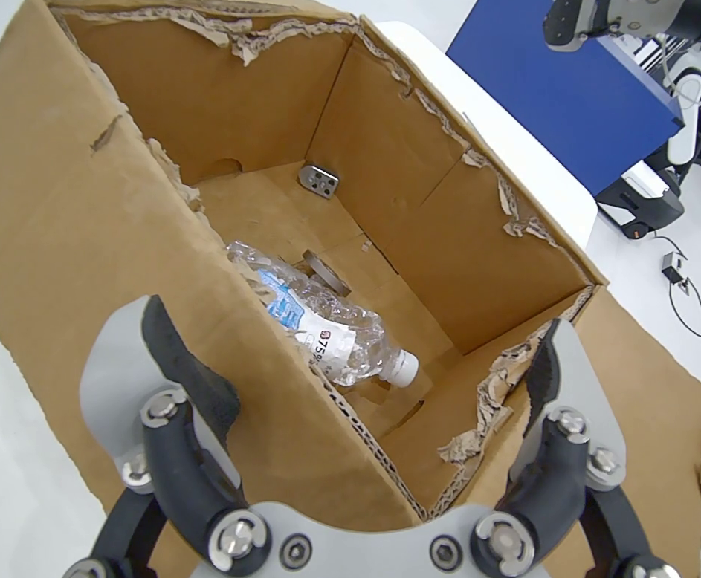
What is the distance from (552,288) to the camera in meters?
0.278

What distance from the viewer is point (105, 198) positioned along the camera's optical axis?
0.480 feet

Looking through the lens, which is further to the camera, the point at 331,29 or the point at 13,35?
the point at 331,29

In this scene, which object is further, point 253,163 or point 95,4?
point 253,163

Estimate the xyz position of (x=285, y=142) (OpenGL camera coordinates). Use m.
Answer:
(-0.068, 0.153, -0.381)

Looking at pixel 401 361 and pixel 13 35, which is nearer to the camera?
pixel 13 35

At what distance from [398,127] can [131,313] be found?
0.977 ft

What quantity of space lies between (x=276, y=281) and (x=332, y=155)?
0.643 ft

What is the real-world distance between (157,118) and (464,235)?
260mm

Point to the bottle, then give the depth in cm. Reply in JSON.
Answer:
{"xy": [323, 331], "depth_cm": 25.9}

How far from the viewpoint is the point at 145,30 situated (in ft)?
0.693

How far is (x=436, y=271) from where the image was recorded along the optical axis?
0.353m

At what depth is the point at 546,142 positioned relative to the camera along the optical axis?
40.23 inches

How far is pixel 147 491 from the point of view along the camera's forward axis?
76 millimetres

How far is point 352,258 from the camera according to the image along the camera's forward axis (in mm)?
376

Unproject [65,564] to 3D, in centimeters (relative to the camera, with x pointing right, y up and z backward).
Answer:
(-16.1, -15.4, -18.5)

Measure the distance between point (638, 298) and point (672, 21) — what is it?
2.200 metres

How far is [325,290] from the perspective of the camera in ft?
0.990
